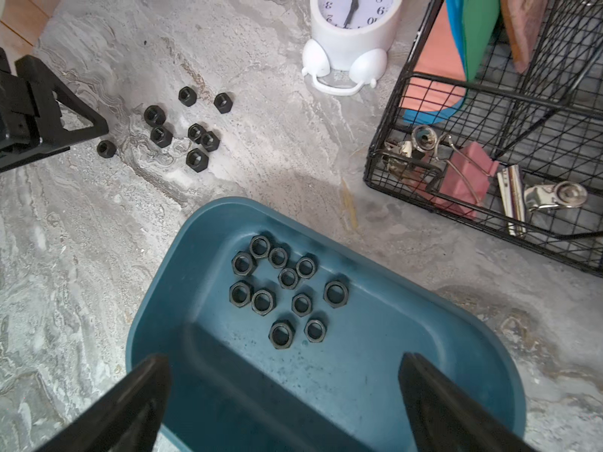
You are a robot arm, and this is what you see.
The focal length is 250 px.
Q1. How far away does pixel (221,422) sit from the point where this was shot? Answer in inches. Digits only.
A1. 7.8

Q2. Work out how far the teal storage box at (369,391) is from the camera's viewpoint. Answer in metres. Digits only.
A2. 0.215

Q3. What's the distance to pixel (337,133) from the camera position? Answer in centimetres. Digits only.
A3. 26.1

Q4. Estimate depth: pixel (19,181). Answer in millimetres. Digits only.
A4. 308

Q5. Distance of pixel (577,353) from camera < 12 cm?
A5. No

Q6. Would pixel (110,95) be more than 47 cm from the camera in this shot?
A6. No

